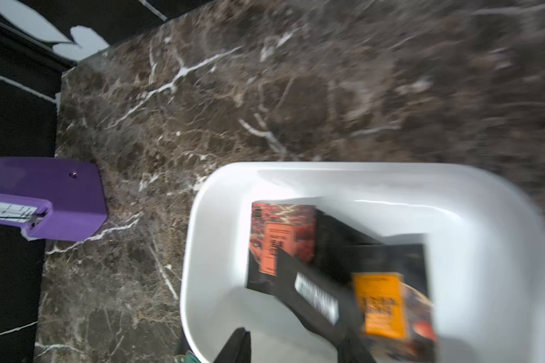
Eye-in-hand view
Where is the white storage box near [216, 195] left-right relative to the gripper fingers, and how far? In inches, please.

I'd say 2.8in left.

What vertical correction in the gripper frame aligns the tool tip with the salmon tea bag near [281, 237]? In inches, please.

Move the gripper 1.5in down.

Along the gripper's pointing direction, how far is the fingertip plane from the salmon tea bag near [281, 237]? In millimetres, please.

127mm.

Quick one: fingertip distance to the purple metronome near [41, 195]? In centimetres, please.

Around 40.7cm to the purple metronome near [41, 195].

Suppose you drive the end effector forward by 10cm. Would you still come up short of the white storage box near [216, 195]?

yep

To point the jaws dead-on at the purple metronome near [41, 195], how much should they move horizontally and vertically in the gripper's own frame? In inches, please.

Go 13.5in left and 1.4in down.

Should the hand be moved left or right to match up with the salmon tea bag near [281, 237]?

It's left for the salmon tea bag near [281, 237].

